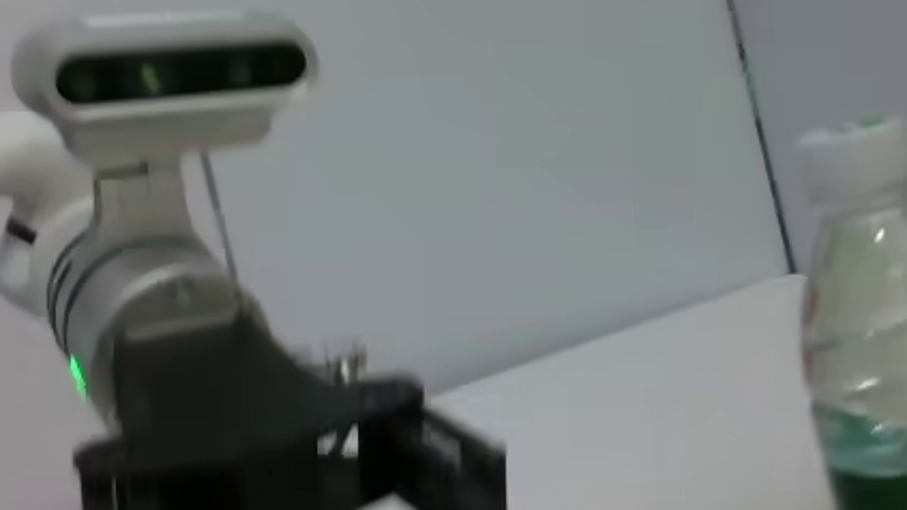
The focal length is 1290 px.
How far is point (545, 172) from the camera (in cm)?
94.5
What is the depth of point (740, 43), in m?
0.994
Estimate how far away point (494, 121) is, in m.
0.933
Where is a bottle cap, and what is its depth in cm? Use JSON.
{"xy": [858, 161], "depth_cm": 38.0}
